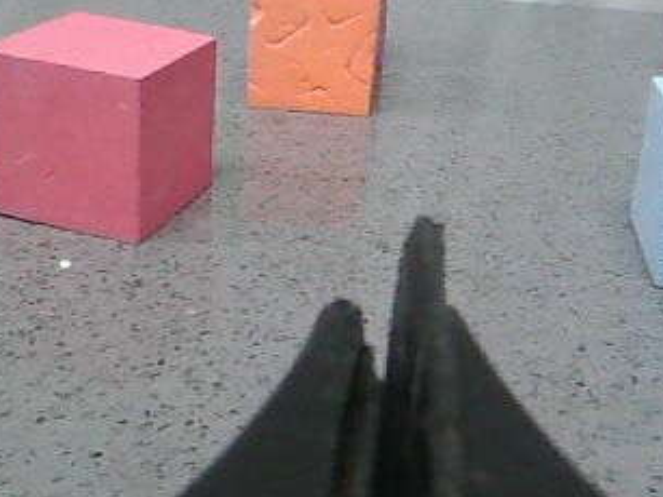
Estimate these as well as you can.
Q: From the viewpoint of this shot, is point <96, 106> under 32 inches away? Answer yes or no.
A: Yes
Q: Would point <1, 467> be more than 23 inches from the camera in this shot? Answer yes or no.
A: No
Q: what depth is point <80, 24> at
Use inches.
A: Depth: 15.7 inches.
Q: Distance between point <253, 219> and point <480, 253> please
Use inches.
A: 3.4 inches or so.
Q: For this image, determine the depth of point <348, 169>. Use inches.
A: Maybe 17.6 inches.
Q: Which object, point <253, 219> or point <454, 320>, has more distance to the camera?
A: Point <253, 219> is the more distant one.
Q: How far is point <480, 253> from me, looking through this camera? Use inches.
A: Around 14.9 inches.
